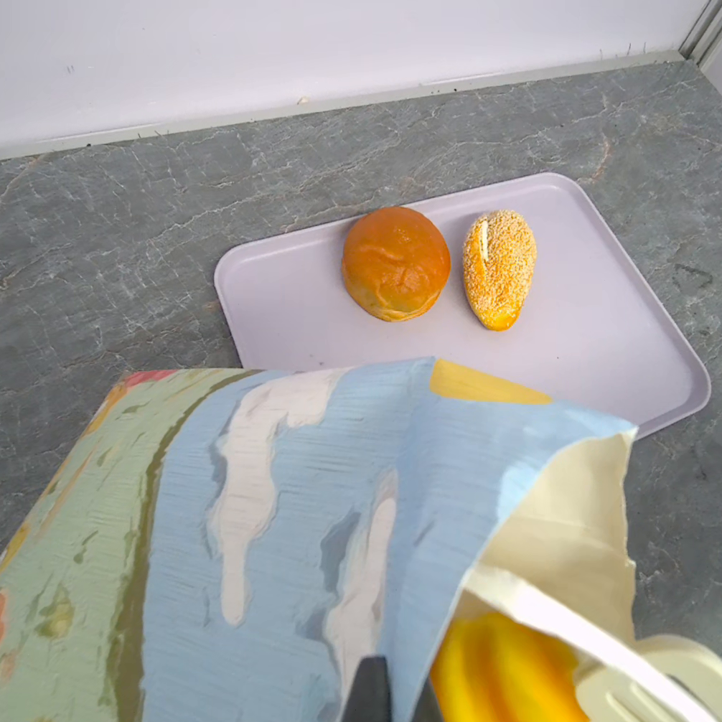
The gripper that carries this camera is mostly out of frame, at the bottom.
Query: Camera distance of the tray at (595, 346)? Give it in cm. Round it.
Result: 44 centimetres.
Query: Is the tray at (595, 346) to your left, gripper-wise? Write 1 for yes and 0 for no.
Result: 0
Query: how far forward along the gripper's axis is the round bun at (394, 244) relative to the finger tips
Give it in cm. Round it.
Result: 34 centimetres.
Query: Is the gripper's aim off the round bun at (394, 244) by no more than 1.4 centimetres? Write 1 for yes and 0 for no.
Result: 0
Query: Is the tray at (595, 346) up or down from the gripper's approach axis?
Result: Down.
